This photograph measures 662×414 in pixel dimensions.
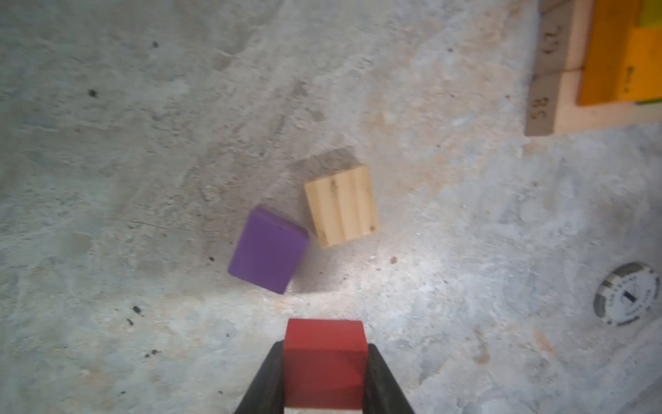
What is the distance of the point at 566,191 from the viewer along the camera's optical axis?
12.8cm

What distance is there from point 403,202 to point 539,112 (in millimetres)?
73

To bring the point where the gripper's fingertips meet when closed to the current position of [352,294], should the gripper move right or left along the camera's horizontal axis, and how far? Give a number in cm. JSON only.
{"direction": "right", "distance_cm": 2.0}

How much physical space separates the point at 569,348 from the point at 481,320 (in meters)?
0.07

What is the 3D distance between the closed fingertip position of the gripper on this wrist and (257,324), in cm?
5.3

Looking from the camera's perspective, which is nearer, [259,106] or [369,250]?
[259,106]

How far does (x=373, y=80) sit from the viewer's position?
107 millimetres

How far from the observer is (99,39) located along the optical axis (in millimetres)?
95

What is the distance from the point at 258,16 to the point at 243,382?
0.593ft

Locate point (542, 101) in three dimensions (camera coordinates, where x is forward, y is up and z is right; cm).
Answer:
(10.8, 5.2, 10.5)

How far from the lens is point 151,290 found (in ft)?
0.41

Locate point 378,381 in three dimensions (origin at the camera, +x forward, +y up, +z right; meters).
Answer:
(0.069, -0.045, 0.018)

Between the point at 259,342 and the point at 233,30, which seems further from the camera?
the point at 259,342

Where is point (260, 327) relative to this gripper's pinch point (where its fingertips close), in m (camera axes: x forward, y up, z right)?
(0.040, -0.007, -0.033)

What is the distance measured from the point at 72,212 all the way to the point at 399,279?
0.17 m

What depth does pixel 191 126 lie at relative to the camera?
0.347ft

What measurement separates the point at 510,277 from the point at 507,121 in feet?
0.28

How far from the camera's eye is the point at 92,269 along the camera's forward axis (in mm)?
118

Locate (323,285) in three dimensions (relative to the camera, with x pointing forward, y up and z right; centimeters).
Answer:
(13.1, -3.5, 0.2)

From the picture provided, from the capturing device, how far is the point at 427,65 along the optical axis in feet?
0.35

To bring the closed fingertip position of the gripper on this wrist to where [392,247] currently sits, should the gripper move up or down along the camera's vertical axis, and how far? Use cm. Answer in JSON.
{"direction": "up", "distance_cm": 3.7}

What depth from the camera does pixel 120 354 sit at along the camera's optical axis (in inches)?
5.17

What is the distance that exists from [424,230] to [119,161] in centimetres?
15.5

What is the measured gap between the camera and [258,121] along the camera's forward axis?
0.353 feet

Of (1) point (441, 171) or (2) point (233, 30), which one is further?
(1) point (441, 171)
